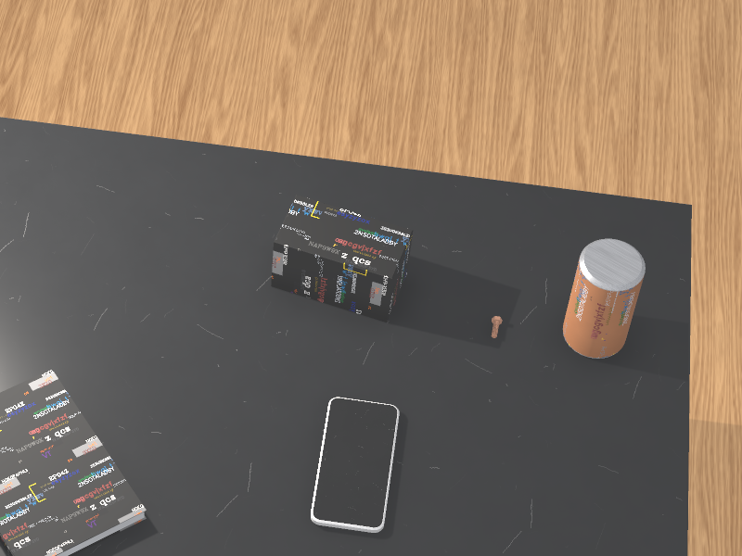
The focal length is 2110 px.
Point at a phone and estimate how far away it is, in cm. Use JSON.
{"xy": [355, 465], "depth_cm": 205.5}
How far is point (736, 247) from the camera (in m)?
3.28
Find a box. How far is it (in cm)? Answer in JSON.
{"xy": [340, 258], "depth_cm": 212.7}
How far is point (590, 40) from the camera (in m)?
3.54
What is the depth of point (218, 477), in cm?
204.5
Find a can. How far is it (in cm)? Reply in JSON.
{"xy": [603, 297], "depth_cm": 208.3}
